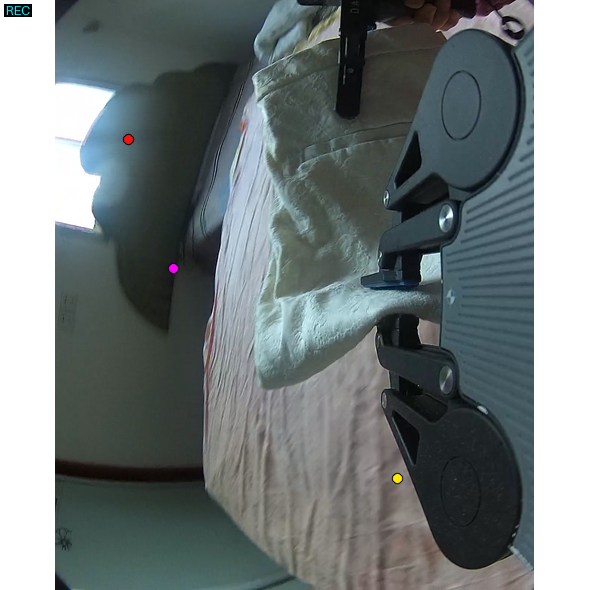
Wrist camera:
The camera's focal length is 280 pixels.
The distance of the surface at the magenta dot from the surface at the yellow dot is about 134.4 cm.
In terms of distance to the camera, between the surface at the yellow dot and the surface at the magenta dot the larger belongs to the surface at the magenta dot.
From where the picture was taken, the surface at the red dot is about 115.4 cm away.
